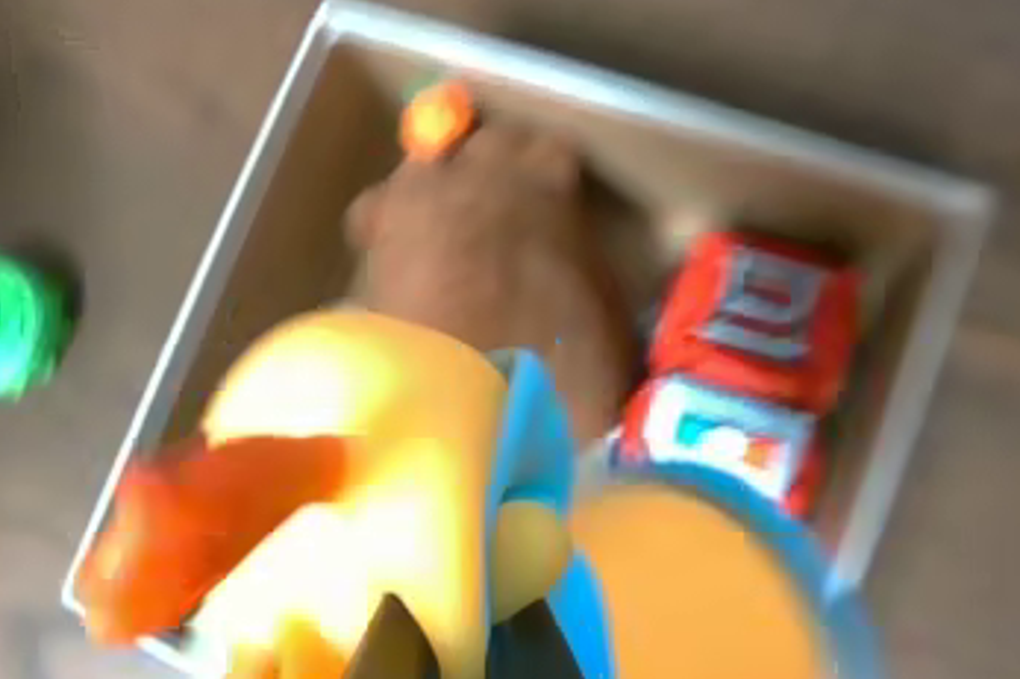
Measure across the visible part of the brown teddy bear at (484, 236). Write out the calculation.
Actual size ≈ 8.8 cm
Opposite edges: (390, 177), (631, 329)
Apparent size = √((631 - 390)² + (329 - 177)²) = 285 px
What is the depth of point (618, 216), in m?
0.339
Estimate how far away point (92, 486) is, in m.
0.375
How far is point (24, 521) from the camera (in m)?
0.379
